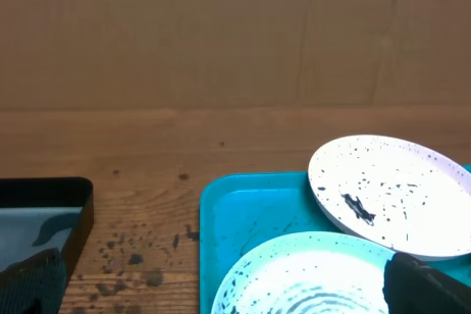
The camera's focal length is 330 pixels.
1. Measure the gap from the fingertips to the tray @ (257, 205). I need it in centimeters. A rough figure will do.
Approx. 28 centimeters
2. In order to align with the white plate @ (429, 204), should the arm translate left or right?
Right
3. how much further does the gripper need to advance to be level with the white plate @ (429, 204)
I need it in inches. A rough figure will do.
Approx. 9 inches
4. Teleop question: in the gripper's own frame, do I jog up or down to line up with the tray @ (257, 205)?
Down
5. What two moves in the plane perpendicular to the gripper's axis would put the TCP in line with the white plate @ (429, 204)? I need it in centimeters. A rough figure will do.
Right by 22 centimeters and down by 14 centimeters
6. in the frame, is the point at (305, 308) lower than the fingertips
Yes
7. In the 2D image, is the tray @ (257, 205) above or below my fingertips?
Above
